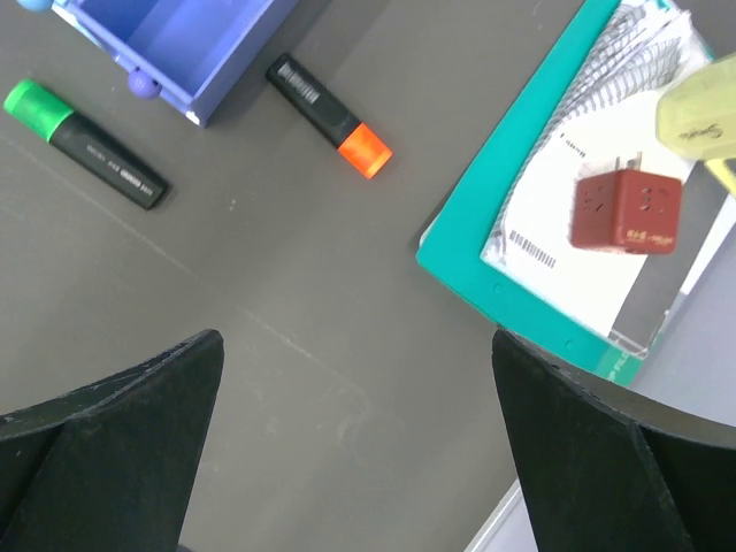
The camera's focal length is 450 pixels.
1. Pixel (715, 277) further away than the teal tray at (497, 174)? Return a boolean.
true
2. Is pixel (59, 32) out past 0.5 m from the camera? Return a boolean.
false
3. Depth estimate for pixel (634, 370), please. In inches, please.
16.0 in
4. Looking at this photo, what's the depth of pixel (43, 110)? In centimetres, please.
28.7 cm
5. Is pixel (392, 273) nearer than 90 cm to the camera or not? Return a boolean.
true
